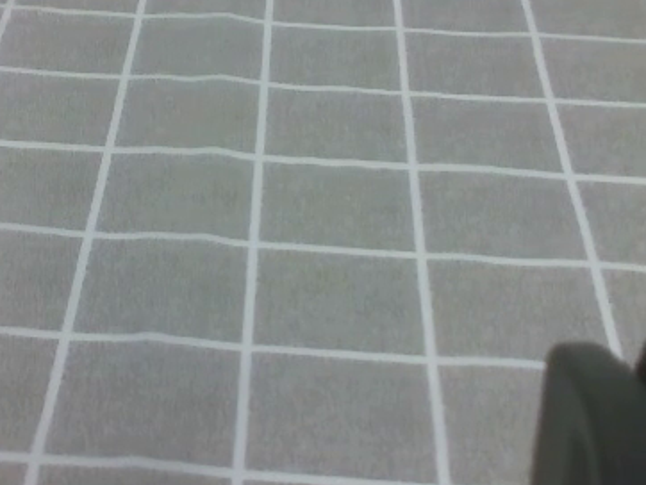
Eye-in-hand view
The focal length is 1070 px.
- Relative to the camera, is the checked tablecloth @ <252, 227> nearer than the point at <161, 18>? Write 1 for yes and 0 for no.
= 1
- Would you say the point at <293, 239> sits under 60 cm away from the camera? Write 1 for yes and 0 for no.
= 1
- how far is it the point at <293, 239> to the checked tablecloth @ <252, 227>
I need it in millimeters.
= 13
